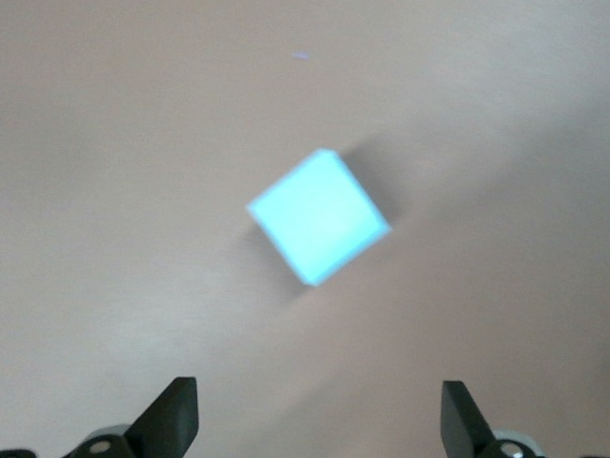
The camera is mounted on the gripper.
Q: fingertip offset to the light blue block seen at x=315, y=213 in gripper frame? Answer: Left 0.9 centimetres, then up 7.3 centimetres, then forward 9.7 centimetres.
